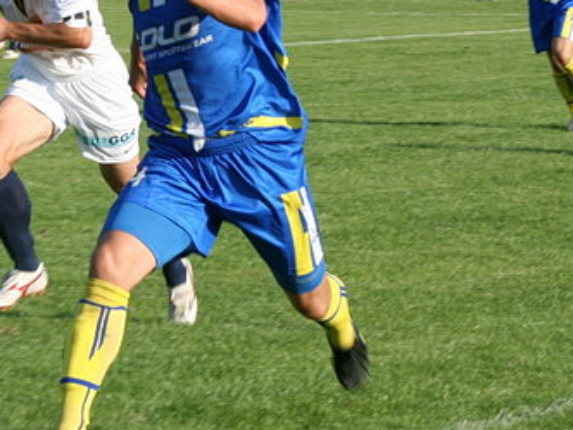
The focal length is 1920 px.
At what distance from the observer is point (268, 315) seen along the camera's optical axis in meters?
7.84

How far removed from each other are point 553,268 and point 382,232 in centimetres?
120

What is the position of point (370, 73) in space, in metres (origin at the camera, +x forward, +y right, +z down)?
(19.11, 0.82, -1.40)

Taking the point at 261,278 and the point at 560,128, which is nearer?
the point at 261,278

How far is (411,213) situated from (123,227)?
5.15 meters

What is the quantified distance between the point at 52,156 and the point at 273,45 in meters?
7.16

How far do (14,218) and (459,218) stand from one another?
3144mm

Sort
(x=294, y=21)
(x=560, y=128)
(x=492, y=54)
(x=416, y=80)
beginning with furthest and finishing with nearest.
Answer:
(x=294, y=21) > (x=492, y=54) > (x=416, y=80) > (x=560, y=128)

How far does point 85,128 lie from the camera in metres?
8.08

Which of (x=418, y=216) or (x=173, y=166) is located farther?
(x=418, y=216)

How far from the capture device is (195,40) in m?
5.74

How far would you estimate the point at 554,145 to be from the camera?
1345cm

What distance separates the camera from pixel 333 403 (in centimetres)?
643

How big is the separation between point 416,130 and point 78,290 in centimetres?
626

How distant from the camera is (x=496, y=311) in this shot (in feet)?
26.1

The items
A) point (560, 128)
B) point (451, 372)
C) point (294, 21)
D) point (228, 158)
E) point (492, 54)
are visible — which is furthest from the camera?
point (294, 21)

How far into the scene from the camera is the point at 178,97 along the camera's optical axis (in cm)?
576

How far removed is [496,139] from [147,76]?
8174mm

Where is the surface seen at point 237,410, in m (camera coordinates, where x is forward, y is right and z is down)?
(6.29, -0.16, 0.63)

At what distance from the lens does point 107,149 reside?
26.6 feet

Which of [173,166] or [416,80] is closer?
[173,166]

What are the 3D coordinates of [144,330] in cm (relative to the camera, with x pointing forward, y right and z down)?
(750, -55, 45)

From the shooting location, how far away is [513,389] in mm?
6658
